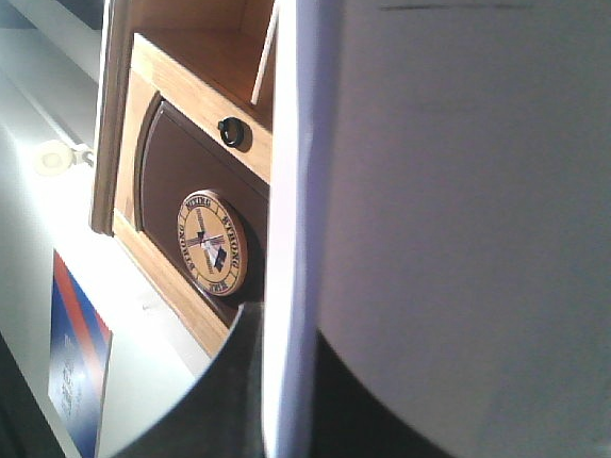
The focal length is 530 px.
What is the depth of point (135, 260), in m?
1.206
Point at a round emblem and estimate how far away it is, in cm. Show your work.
Pixel: (212, 240)
Endpoints: (202, 191), (223, 295)
Size in the image = sqrt((223 - 202)^2 + (295 - 191)^2) = 106 px
Real size ≈ 18.3 cm
Distance from the camera = focal length * real size / size in the image = 530 * 18.3 / 106 = 91.5 cm
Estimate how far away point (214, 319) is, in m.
0.984
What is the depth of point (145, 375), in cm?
131.4
